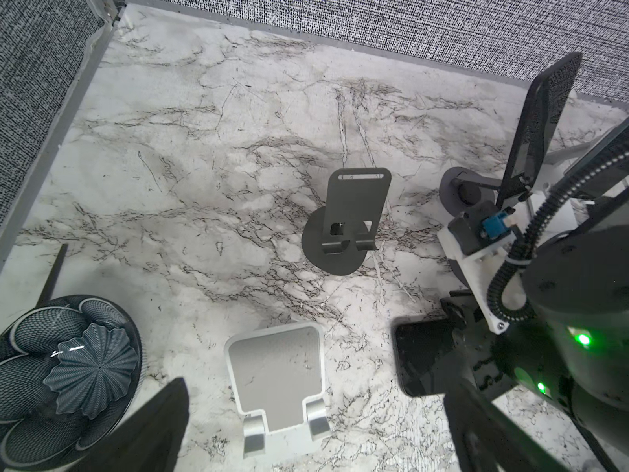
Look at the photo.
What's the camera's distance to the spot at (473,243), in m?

0.212 meters

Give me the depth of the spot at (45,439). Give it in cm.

19.8 centimeters

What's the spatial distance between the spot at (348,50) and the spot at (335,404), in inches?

18.9 inches

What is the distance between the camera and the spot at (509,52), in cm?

46.8 centimeters

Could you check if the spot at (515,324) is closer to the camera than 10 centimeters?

no

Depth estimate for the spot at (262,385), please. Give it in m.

0.185 meters

